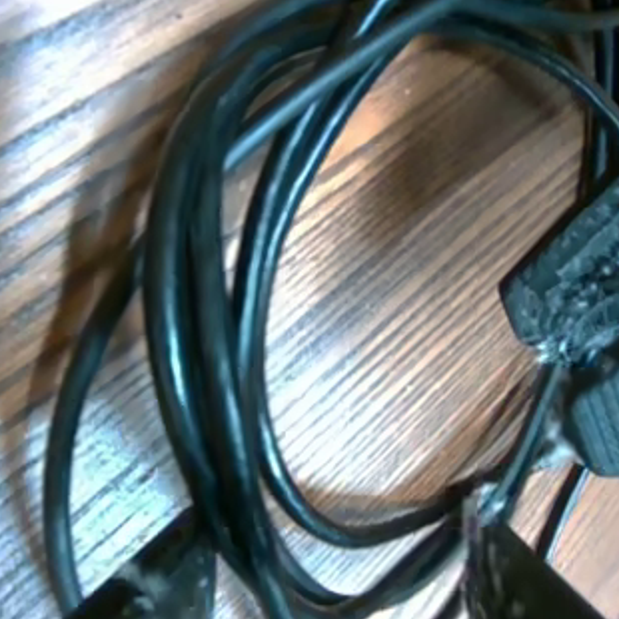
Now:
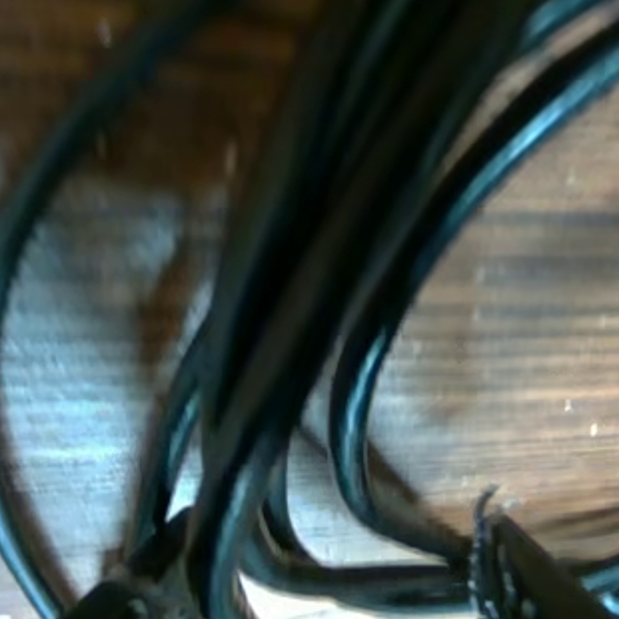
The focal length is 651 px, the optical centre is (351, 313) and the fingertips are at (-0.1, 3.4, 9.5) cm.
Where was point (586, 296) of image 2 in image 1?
[357, 335]
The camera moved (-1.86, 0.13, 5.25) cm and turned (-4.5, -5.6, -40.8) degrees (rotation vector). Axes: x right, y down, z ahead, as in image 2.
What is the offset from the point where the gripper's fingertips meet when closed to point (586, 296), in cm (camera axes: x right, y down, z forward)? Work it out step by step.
Same point in image 1: (357, 335)
Lens distortion: small
With the camera's turn undone = (357, 335) rotated by (4.5, 5.6, 40.8) degrees = (417, 308)
Disparity in x = 417 - 586 = -169 px
Pixels from centre = 417 - 351 = 66 px
Depth = (focal length * move right - pixels from centre * move ahead) / disparity = (651 * (-1.86) - 66 * 5.25) / (-169) = (-1210.86 - 346.5) / (-169) = -1557.36 / (-169) = 9.2 cm
Right of the camera = (x - centre x) * depth / focal length = (586 - 351) * 9.2 / 651 = 3.3 cm
Down from the camera = (y - centre y) * depth / focal length = (296 - 313) * 9.2 / 651 = -0.2 cm
Offset = (right, down, depth) - fingertips = (3.3, -0.2, 9.2) - (-0.1, 3.4, 9.5) = (3.4, -3.6, -0.3) cm
Would closing now pinch that exact spot? no
